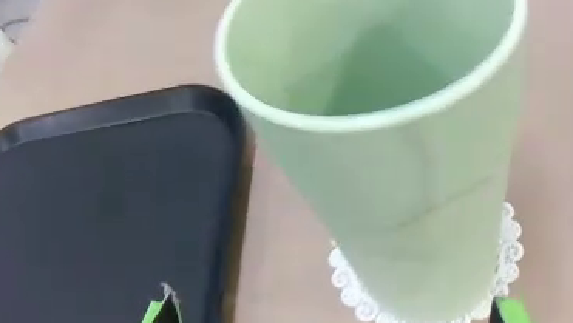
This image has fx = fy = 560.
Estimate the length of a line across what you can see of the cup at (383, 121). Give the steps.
True size ≈ 7.1 cm
Edge pixels: (244, 112), (514, 130)
Size in pixels = √((514 - 244)² + (130 - 112)²) = 271 px
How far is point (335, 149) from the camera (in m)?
0.128
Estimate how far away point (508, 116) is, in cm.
14.0
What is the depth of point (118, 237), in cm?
32.0
